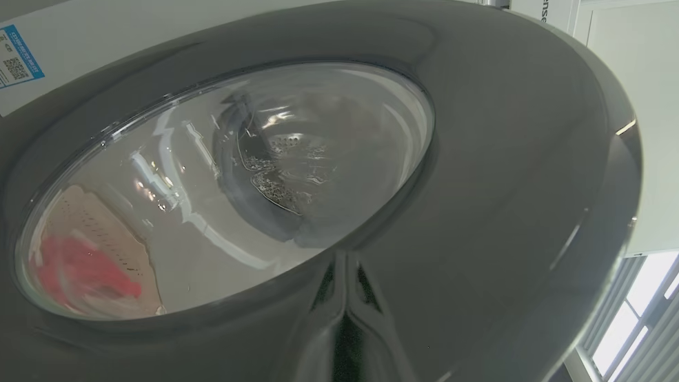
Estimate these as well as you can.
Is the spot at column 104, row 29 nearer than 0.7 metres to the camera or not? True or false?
true
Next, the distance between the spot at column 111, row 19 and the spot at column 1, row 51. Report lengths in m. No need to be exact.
Roughly 0.14 metres.
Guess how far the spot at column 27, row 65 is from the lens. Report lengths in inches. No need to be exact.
It's about 16 inches away.
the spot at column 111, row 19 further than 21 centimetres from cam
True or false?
true
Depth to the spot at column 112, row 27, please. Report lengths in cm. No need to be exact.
Close to 38 centimetres.
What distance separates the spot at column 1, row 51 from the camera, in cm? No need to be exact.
About 39 centimetres from the camera.
